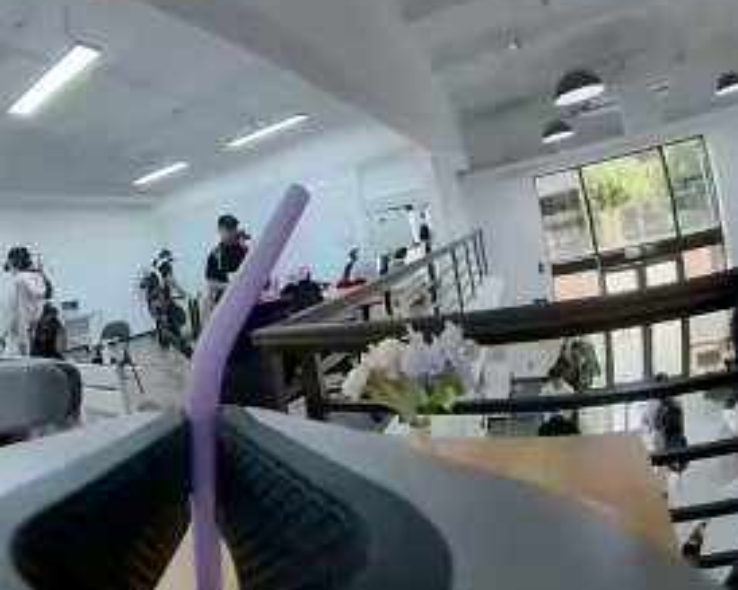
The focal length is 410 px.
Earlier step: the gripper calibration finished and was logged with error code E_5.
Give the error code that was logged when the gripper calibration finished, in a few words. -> E_5
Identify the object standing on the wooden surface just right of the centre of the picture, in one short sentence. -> It is a bunch of pale white and lavender flowers.
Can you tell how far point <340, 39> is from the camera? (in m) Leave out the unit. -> 2.15
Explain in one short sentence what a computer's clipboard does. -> It temporarily holds copied or cut data so that it can be pasted elsewhere.
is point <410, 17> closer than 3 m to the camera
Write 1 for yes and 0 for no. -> 0
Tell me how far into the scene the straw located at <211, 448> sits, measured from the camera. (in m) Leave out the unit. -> 0.10
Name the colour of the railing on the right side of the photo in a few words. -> Black or dark brown
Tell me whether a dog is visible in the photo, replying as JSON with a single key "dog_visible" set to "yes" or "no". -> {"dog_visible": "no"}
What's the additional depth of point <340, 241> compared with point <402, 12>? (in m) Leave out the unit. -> 1.96
